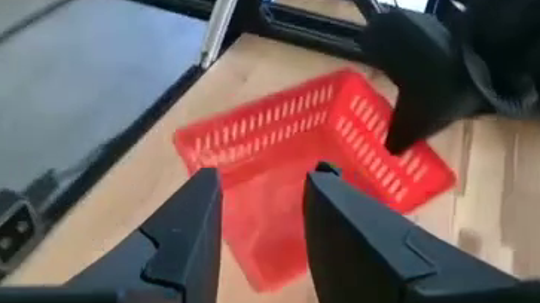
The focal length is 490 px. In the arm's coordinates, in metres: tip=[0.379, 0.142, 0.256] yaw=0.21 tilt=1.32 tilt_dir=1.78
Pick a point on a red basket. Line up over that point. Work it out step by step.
Red basket: pixel (319, 122)
Where the gripper would land: below the image
Error right in the image ≈ 0.069 m
Error up in the image ≈ 0.224 m
Image right, in the arm's axes = (cos(yaw), sin(yaw)) = (cos(0.21), sin(0.21)) = (0.978, 0.208)
Image up, in the arm's axes = (-sin(yaw), cos(yaw)) = (-0.208, 0.978)
Move = error right × image right + error up × image up = 0.069 × (0.978, 0.208) + 0.224 × (-0.208, 0.978) = (0.021, 0.233) m
Goal = tip + move = (0.379, 0.142) + (0.021, 0.233) = (0.400, 0.375) m
Length of the move = √(0.021² + 0.233²) = 0.234 m
Lined up already (within 0.02 m)? 0.234 ≥ 0.02, so no
